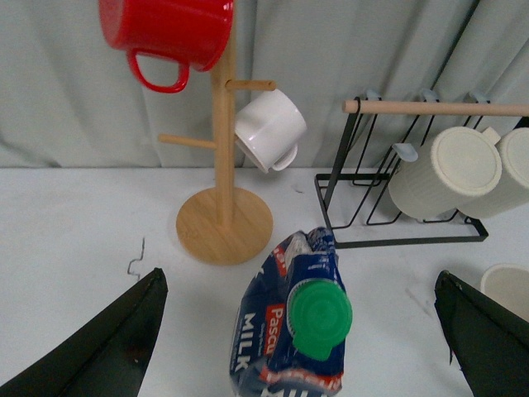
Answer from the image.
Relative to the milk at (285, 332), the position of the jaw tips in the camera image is higher.
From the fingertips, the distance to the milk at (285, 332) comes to 6.9 cm.
